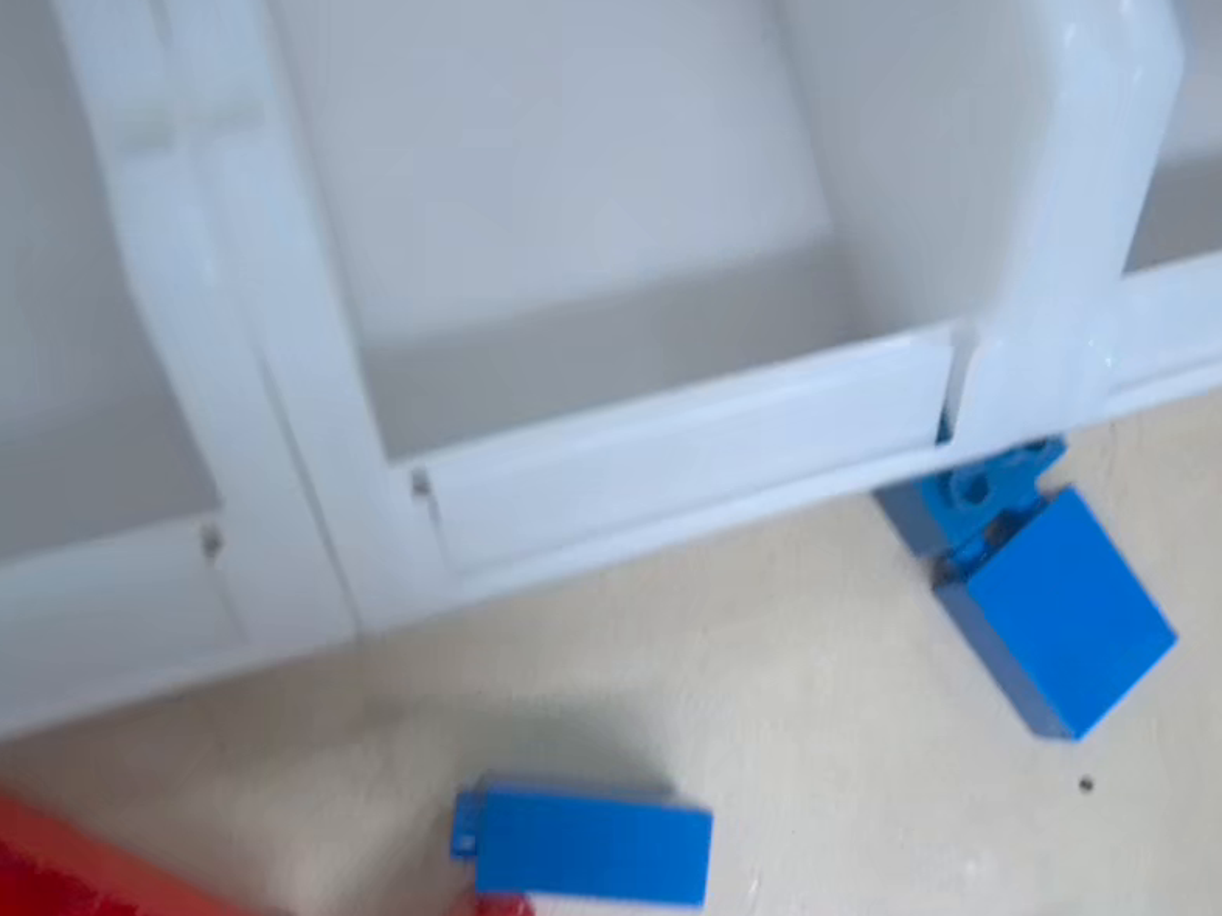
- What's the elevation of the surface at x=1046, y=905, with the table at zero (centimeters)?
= 0.0
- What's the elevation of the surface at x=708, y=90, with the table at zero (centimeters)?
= 0.0
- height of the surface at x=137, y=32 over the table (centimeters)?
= 8.0
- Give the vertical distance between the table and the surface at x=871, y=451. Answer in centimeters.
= 3.7
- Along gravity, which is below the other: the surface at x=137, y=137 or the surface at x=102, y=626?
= surface at x=102, y=626
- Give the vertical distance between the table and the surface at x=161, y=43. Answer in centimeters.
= 8.0
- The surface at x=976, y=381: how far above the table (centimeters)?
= 4.4
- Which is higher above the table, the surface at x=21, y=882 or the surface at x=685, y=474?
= surface at x=685, y=474
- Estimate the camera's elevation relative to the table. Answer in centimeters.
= 20.4
